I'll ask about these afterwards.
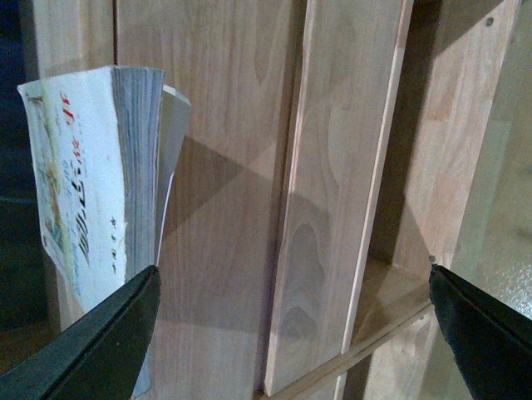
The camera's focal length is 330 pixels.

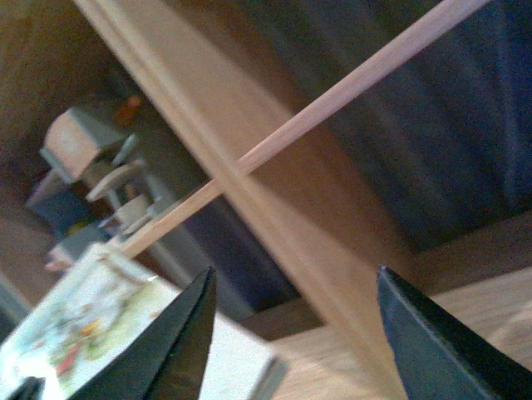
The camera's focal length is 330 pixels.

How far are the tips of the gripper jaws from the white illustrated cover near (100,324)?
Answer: 41.1 centimeters
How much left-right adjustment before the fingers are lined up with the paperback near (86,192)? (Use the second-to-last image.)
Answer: left 9.9 centimeters
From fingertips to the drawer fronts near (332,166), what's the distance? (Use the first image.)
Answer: 26.9 centimeters
